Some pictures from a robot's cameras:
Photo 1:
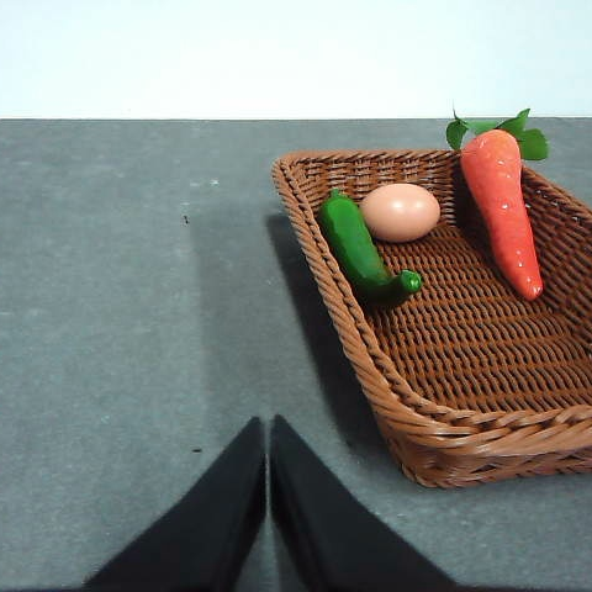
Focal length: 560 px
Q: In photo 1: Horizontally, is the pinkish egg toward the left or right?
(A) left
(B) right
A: (B) right
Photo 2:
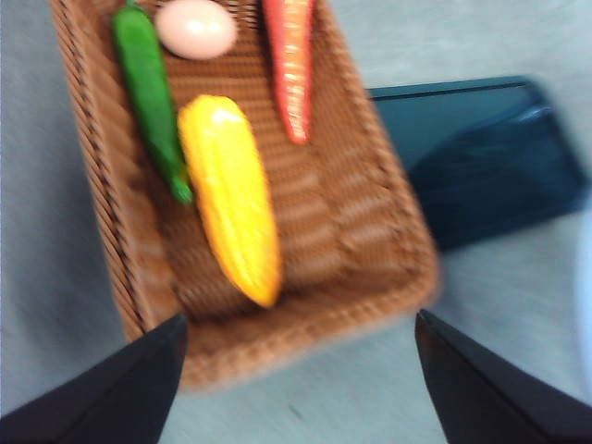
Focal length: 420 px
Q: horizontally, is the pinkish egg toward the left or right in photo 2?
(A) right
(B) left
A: (B) left
